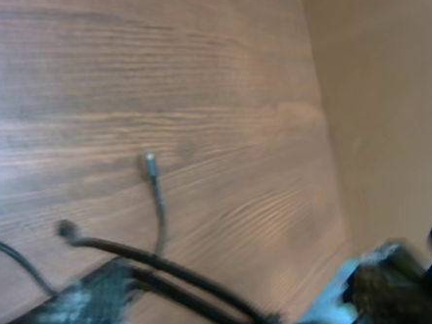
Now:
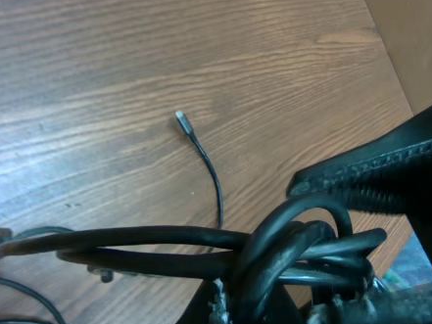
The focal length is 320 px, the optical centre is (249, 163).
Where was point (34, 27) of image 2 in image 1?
[28, 42]
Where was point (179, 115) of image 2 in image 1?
[150, 156]
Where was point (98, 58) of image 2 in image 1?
[83, 84]
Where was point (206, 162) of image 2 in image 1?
[159, 202]
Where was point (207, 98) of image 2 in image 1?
[173, 141]
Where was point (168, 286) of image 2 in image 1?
hidden
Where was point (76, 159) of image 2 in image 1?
[39, 179]
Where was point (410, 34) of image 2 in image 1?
[349, 118]
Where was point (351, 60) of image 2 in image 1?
[299, 128]
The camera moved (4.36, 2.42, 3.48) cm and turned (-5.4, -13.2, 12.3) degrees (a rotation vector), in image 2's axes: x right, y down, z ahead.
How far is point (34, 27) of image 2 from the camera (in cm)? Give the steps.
In image 1: (28, 42)
Lens distortion: small
With the camera's turn undone = (28, 42) rotated by (5.4, 13.2, -12.3) degrees = (97, 63)
Shift in x = 97 - 34 = 63 px
Pixels from centre = 97 - 249 = -152 px
Depth = (focal length · move right - pixels from centre · move ahead) / shift = (320 · 4.36 - (-152) · 3.48) / 63 = (1395.2 - (-528.96)) / 63 = 1924.16 / 63 = 30.5 cm
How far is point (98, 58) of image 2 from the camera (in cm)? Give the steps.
In image 1: (83, 84)
Lens distortion: small
With the camera's turn undone = (83, 84) rotated by (5.4, 13.2, -12.3) degrees = (150, 88)
Shift in x = 150 - 98 = 52 px
Pixels from centre = 150 - 249 = -99 px
Depth = (focal length · move right - pixels from centre · move ahead) / shift = (320 · 4.36 - (-99) · 3.48) / 52 = (1395.2 - (-344.52)) / 52 = 1739.72 / 52 = 33.5 cm
